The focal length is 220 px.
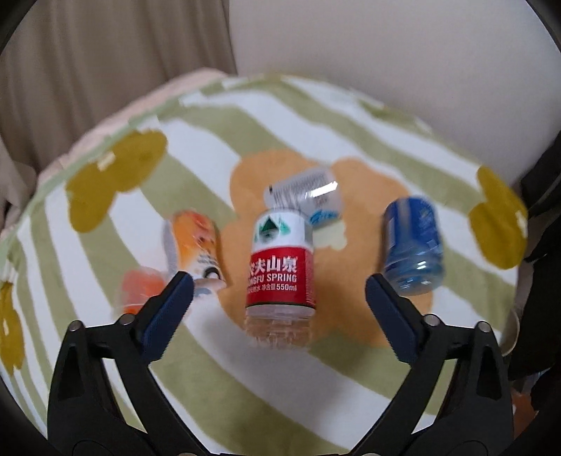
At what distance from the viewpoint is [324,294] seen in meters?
0.221

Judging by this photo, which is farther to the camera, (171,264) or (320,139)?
(320,139)

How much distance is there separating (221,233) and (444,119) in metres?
0.534

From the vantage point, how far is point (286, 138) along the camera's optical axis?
13.31 inches

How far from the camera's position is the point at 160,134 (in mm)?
353

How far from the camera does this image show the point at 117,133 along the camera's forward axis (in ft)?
1.457

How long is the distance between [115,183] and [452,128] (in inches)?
28.13

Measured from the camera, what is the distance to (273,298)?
17.0 centimetres

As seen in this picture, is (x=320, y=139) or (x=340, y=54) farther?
(x=340, y=54)

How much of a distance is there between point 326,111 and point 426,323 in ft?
1.340

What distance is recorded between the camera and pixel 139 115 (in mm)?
508

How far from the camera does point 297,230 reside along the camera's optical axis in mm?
203

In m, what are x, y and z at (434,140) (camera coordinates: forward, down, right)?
(0.364, -0.167, 0.333)

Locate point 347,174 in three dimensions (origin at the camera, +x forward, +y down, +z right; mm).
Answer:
(313, -66, 99)

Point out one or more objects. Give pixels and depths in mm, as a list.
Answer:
- orange-labelled cup (196, 241): 205 mm
- striped blanket (351, 369): 171 mm
- red-labelled cup (281, 270): 181 mm

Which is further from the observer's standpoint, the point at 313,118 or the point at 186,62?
the point at 186,62

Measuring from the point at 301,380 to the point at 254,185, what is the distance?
24.6 cm

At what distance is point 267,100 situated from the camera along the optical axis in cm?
38.2
